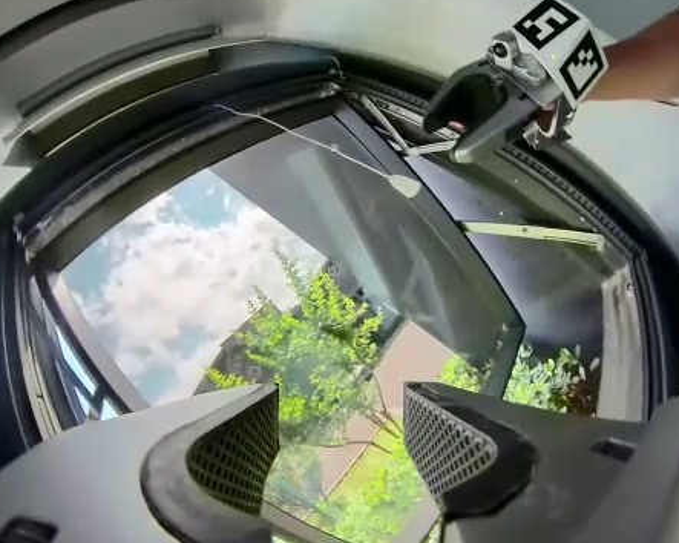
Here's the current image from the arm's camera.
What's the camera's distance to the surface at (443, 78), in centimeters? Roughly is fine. That's 37 cm.
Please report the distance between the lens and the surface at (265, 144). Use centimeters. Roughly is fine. Roughly 41 cm from the viewpoint.
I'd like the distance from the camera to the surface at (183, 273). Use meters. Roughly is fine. Looks like 0.29 m.
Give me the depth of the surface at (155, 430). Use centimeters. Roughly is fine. 6 cm.
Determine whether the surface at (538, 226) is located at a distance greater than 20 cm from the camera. Yep
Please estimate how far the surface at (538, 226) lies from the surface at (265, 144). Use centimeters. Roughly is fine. Around 58 cm.
